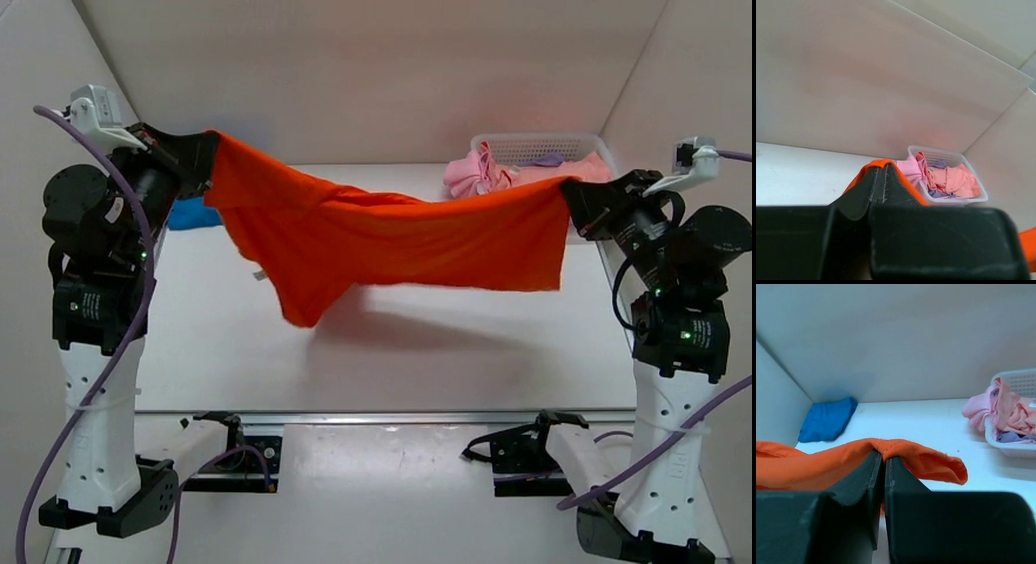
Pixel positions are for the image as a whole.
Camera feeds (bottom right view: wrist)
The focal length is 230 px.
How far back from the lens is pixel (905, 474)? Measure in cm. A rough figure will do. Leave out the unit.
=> 10
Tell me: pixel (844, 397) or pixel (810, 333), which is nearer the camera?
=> pixel (810, 333)
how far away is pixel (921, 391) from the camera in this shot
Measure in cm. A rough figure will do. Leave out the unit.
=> 83
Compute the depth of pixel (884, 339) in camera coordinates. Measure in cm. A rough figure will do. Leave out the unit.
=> 70
